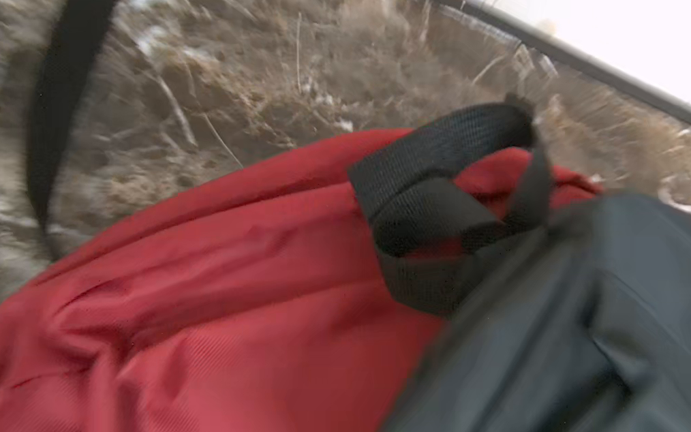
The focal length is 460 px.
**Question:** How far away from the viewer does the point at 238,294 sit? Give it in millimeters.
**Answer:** 224 millimeters

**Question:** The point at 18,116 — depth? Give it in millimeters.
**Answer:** 293 millimeters

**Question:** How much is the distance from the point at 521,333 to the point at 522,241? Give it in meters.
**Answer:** 0.039 meters

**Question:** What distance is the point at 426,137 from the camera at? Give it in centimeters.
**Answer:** 21.0 centimeters

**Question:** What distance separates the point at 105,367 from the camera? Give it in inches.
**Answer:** 8.3 inches

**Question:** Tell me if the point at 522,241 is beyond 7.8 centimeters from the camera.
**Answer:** yes

